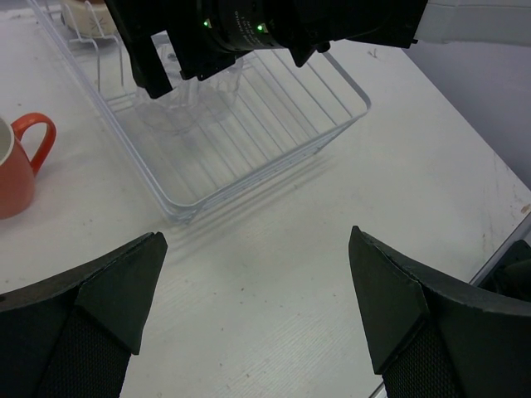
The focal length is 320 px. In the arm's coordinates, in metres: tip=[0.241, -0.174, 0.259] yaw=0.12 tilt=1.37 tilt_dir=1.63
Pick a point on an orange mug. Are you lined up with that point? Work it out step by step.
Orange mug: at (12, 178)
Going straight down, the gripper lands at: (196, 331)
Gap right in the image ≈ -0.188 m
Gap up in the image ≈ 0.112 m
Image right, in the arm's axes = (cos(yaw), sin(yaw)) = (cos(0.12), sin(0.12)) = (0.993, 0.120)
Image up, in the arm's axes = (-sin(yaw), cos(yaw)) = (-0.120, 0.993)
Move = gap right × image right + gap up × image up = -0.188 × (0.993, 0.120) + 0.112 × (-0.120, 0.993) = (-0.200, 0.089) m
Target = tip + move = (0.241, -0.174) + (-0.200, 0.089) = (0.041, -0.085) m
Distance to move = √((-0.200)² + 0.089²) = 0.219 m
Lined up (within 0.02 m)? 0.219 ≥ 0.02, so no
